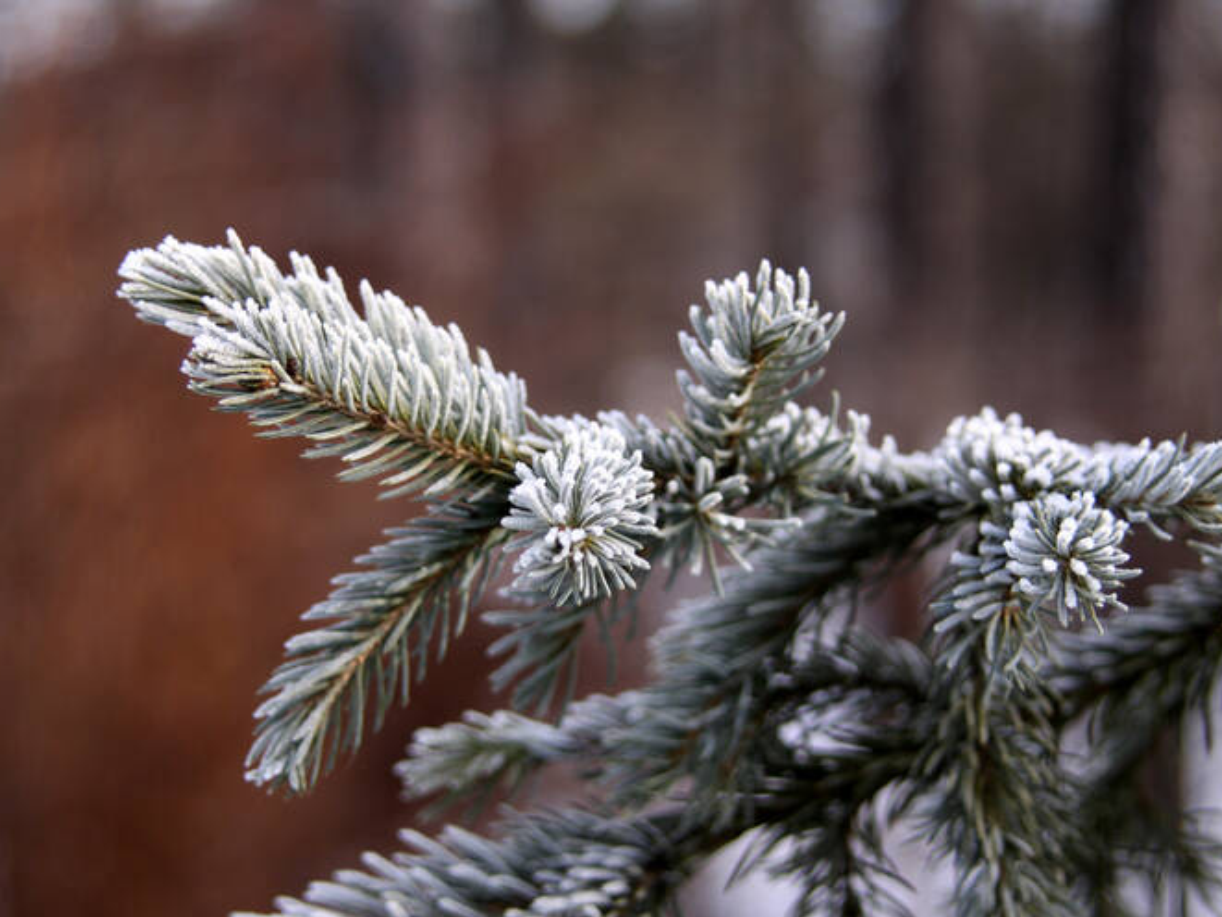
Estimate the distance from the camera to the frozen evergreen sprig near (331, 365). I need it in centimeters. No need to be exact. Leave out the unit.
27

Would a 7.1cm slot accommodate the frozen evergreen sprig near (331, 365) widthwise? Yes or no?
Yes.

